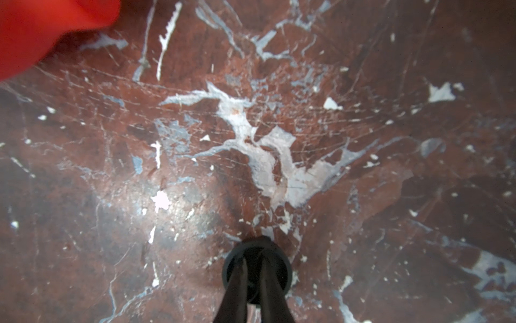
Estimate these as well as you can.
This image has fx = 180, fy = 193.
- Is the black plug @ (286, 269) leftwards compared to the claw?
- No.
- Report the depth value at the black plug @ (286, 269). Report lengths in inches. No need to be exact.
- The distance from the camera to the black plug @ (286, 269) comes out to 4 inches.
